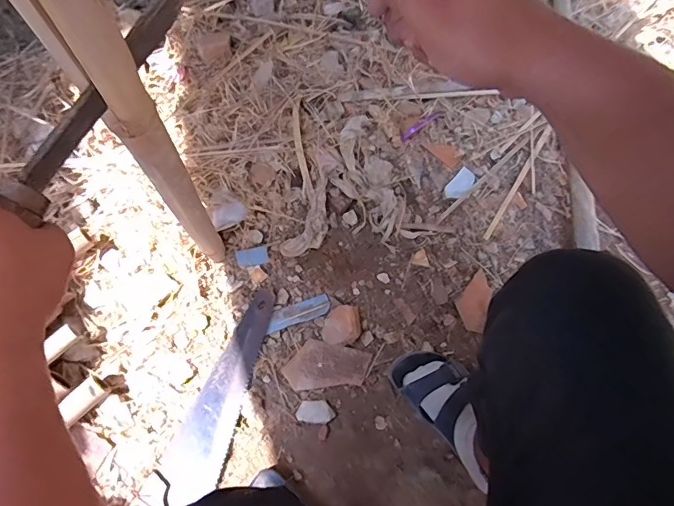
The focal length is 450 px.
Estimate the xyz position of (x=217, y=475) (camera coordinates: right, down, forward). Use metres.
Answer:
(-0.200, 0.371, 0.757)

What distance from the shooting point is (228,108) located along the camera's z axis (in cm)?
102.7

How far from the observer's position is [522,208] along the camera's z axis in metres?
0.971

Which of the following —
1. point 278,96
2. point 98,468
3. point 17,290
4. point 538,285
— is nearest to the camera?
point 17,290

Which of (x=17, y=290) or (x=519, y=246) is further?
(x=519, y=246)

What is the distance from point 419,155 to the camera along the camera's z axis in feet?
3.306

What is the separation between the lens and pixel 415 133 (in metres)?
1.016

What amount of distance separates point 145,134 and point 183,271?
1.766ft

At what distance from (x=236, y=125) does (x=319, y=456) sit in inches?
27.56

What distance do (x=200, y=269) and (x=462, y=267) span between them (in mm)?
520

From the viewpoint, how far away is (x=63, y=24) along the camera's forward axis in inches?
10.06

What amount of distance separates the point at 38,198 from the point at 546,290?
1.473ft

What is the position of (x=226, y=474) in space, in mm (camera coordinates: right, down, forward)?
(-186, 373, 763)

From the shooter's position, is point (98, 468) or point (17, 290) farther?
point (98, 468)

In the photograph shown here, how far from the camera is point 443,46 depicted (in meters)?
0.259

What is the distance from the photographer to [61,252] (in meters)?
0.287

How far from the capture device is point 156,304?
0.865 m

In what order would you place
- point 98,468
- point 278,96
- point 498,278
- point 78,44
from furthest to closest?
point 278,96
point 498,278
point 98,468
point 78,44

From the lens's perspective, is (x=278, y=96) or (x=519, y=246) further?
(x=278, y=96)

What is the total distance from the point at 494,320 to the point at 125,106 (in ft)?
1.285

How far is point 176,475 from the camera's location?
75.6 centimetres

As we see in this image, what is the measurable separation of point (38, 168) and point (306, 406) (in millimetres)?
631

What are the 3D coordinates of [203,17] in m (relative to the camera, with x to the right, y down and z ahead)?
(-0.348, -0.613, 1.181)
